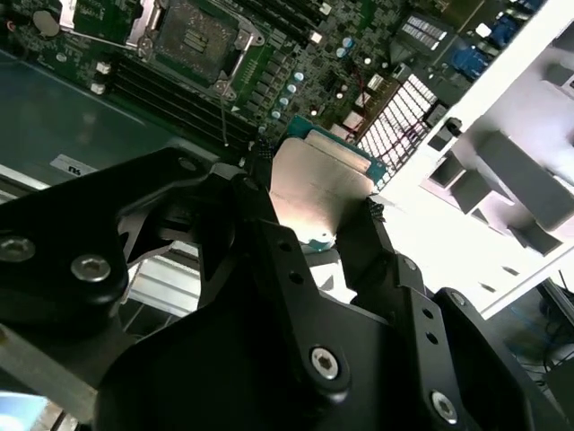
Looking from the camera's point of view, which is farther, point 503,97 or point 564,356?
point 564,356

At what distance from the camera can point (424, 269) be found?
1.588ft

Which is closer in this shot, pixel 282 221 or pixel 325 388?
pixel 325 388

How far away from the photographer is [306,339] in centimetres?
6.5

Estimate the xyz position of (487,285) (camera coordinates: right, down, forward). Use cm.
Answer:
(28.6, 10.1, 50.0)

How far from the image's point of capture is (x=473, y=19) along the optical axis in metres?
0.20

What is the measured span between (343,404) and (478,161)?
385 millimetres

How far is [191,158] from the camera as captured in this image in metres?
0.11

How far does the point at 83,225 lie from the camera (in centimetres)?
7.1

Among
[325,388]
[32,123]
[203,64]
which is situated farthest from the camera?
[203,64]

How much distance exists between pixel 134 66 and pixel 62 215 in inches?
11.53

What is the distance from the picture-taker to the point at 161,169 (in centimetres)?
9.7

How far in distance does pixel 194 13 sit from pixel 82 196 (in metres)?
0.27

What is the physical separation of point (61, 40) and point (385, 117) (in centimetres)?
28.8

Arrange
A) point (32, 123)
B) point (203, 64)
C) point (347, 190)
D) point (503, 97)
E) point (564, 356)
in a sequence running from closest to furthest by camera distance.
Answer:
point (347, 190) → point (32, 123) → point (203, 64) → point (503, 97) → point (564, 356)

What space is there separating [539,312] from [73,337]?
222.3 centimetres

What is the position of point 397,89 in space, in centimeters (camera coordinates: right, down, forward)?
(9.2, -10.2, 29.0)

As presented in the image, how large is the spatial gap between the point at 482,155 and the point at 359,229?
293mm

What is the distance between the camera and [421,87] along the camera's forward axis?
0.26m

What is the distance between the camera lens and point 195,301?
1.763 ft

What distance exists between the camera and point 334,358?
6.5cm

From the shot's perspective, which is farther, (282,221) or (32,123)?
(32,123)

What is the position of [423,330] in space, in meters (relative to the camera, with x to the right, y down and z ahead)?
(0.033, 0.028, 0.085)
